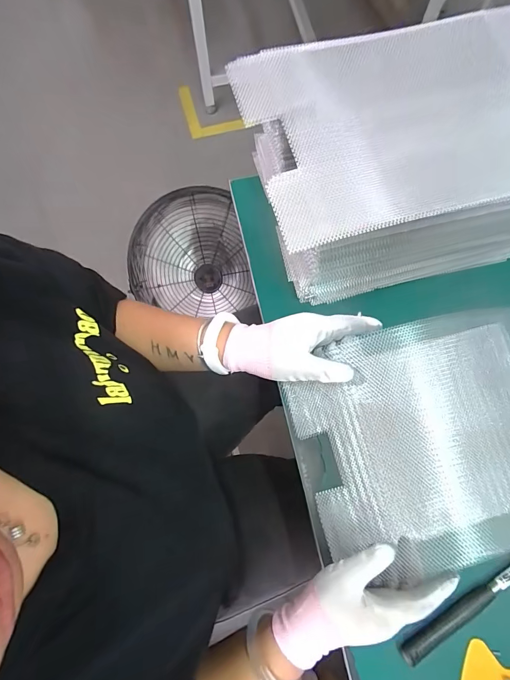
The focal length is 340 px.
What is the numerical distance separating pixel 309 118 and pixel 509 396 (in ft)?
1.426

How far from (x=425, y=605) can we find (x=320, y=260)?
36.8 cm

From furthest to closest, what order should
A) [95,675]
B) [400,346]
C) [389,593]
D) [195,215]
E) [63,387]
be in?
[195,215]
[400,346]
[389,593]
[63,387]
[95,675]

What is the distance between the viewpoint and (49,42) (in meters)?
1.667

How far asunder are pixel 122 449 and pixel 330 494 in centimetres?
28.1

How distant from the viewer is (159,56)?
5.179ft

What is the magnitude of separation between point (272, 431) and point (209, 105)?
1398mm

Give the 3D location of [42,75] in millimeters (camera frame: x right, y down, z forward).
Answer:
(-941, -1153, 1698)

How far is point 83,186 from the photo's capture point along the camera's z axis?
1.843 meters

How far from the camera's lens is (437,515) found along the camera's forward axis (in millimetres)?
406

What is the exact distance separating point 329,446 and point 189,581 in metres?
0.240

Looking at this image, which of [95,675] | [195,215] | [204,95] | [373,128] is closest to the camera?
[95,675]

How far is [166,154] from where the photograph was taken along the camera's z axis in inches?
66.73

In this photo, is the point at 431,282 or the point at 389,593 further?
the point at 431,282

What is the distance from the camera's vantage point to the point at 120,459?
0.863 feet

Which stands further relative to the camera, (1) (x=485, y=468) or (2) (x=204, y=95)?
(2) (x=204, y=95)

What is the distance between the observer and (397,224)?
37.1cm

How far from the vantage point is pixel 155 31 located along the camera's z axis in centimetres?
159.9

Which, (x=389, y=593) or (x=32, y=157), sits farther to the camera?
(x=32, y=157)

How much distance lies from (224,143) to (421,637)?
5.580 ft

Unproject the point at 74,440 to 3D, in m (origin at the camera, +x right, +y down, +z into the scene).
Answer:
(-0.130, 0.075, 0.242)

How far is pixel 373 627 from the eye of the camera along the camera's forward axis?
0.904ft

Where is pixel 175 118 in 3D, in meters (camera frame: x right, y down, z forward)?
(-0.341, -0.948, 1.616)
